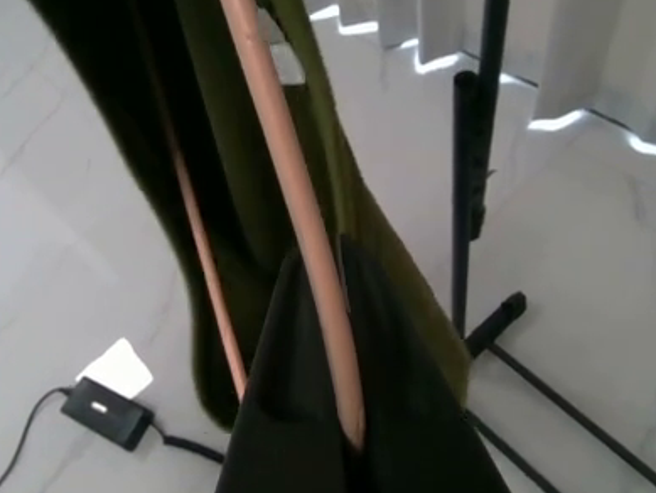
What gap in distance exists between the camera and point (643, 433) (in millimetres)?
1042

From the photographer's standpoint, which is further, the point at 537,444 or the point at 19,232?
the point at 19,232

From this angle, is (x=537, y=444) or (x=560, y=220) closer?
(x=537, y=444)

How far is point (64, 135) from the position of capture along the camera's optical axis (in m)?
1.741

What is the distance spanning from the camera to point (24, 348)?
4.393 feet

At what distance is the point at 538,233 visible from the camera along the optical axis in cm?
130.7

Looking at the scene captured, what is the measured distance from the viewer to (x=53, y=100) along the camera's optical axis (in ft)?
6.061

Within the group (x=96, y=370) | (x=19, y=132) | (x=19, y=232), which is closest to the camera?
(x=96, y=370)

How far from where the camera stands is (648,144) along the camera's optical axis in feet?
4.509

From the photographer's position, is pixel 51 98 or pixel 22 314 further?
pixel 51 98

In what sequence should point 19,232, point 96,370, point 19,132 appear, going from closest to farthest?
point 96,370, point 19,232, point 19,132

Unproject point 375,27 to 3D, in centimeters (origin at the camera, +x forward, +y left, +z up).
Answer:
(178.5, -14.5, 70.0)

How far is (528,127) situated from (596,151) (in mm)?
174

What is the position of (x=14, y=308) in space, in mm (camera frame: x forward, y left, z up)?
(1412, 862, -168)

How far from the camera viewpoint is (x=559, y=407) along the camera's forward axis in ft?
3.574

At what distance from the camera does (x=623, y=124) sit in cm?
140.2

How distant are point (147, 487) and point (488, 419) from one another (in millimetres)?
722

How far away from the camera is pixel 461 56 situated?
5.426 feet

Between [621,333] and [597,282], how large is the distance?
122mm

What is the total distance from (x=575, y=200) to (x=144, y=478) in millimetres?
1170

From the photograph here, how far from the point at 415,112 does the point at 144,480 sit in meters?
1.186

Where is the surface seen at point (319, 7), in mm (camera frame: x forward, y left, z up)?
(1862, 35, 804)

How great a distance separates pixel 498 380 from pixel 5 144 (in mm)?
1701
